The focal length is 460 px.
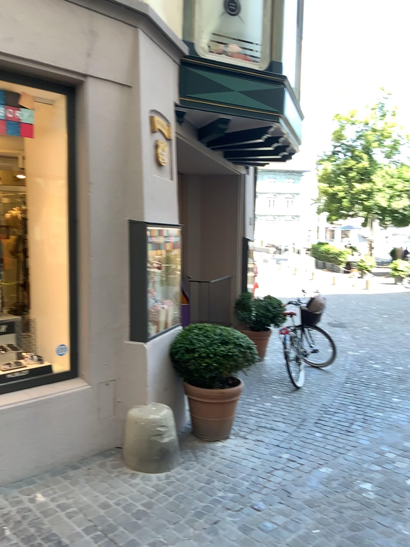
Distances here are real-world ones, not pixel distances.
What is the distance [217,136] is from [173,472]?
337 cm

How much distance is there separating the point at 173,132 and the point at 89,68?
42.2 inches

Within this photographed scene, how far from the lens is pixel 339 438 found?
4.11 m

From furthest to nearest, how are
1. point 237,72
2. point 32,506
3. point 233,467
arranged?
point 237,72
point 233,467
point 32,506

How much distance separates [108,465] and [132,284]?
4.55 feet

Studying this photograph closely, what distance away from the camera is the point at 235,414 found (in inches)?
180

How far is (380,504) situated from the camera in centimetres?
307

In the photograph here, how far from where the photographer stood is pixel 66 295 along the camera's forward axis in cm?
357

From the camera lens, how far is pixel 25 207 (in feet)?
12.9

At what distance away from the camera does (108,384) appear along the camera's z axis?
365cm

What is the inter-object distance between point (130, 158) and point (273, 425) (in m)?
2.78

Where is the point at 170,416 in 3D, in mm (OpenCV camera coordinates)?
(-280, 1157, 3643)

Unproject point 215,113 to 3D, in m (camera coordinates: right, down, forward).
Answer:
(0.10, -1.58, 4.55)

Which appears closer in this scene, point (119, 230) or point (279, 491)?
point (279, 491)

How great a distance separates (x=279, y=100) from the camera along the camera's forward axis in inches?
195

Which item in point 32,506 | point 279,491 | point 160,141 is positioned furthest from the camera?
point 160,141

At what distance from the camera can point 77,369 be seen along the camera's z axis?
140 inches

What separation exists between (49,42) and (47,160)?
2.98ft

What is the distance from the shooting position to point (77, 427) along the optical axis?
11.4 feet

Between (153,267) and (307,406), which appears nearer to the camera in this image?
(153,267)

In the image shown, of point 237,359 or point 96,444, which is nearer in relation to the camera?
point 96,444

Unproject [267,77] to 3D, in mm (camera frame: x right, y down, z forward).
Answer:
(646, -2062, 4820)

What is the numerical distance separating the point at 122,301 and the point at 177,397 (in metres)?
1.13
